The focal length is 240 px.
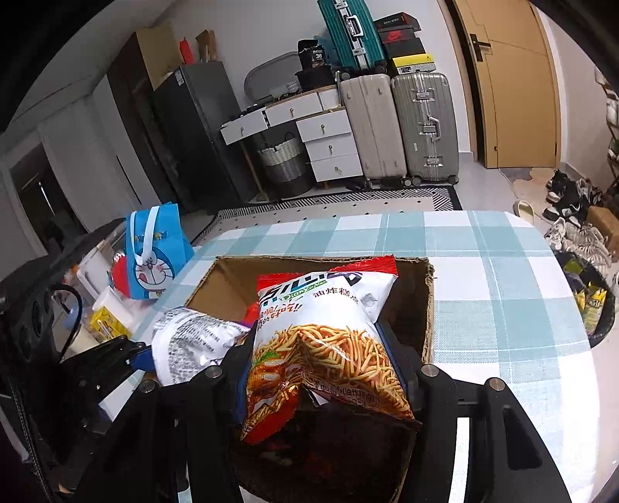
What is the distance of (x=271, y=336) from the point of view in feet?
0.29

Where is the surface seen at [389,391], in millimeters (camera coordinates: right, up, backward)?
(22, -40, -67)

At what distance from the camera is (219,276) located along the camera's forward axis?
227 millimetres

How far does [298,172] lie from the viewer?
172.3 cm

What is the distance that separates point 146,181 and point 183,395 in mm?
3240

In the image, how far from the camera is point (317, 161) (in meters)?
1.57

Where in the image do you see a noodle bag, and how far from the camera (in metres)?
[325, 344], 0.078 metres

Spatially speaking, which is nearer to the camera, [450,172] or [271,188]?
[450,172]

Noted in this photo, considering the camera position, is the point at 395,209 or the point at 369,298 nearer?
the point at 369,298

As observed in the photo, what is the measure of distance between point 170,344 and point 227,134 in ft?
6.15

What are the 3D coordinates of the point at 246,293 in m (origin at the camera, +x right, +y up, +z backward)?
(-0.081, -0.027, -0.250)

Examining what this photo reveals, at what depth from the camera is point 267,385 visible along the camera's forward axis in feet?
0.26

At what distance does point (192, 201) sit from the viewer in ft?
7.28

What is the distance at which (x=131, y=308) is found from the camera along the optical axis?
600 mm

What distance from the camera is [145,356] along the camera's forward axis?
0.15 metres

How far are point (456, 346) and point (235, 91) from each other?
7.998ft

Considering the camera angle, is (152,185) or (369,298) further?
(152,185)

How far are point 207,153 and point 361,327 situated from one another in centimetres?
212.4
